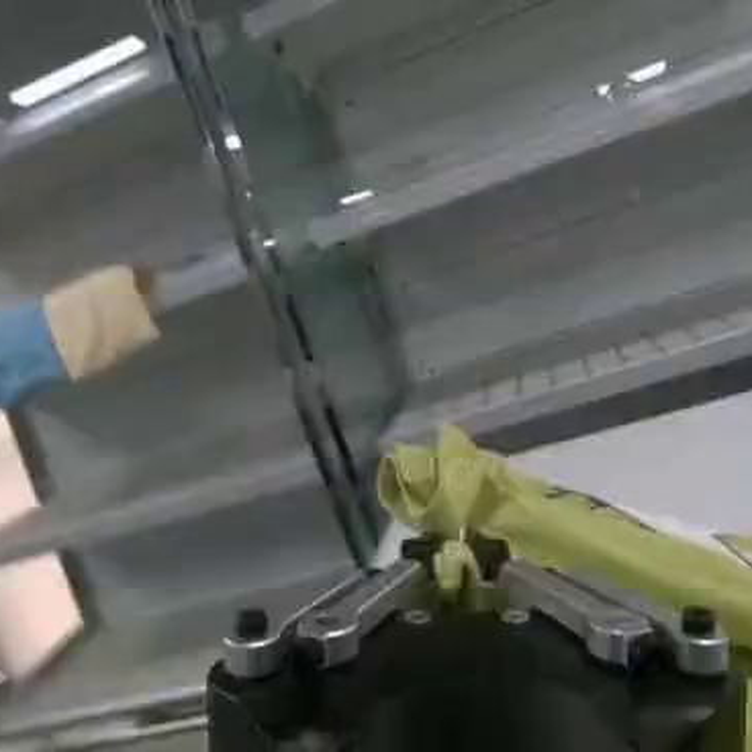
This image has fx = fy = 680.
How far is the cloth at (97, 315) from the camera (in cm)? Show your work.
Physical span ≈ 14.9 cm
Edges: (82, 278), (116, 360)
Span in pixels = √((116 − 82)² + (360 − 278)²) = 89 px
Distance from the camera = focal length × physical span ÷ span in pixels = 680 × 14.9 ÷ 89 = 113.8 cm
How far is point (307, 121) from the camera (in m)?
1.307
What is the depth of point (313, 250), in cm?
111.7
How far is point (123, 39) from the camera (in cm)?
115.8
